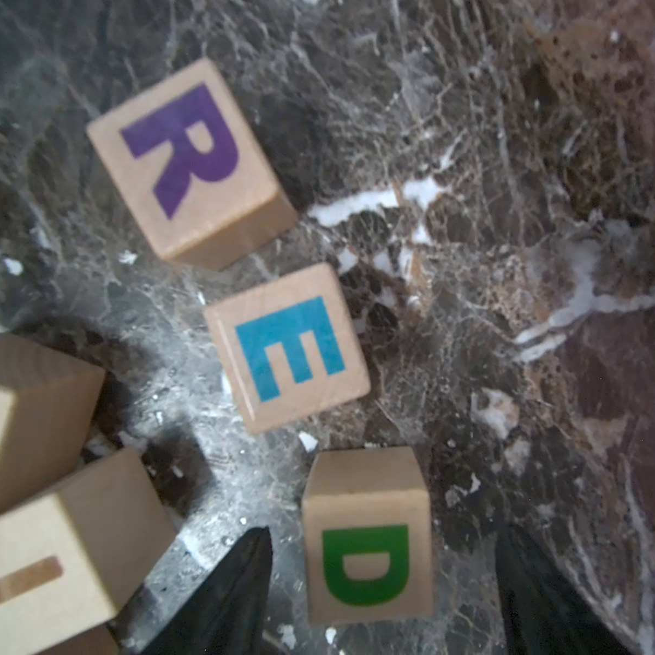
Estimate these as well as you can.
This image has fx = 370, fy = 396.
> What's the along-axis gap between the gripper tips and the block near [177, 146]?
Roughly 2.1 centimetres
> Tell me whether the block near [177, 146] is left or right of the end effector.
Left
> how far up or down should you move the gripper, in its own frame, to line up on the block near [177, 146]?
Up by 8.7 centimetres
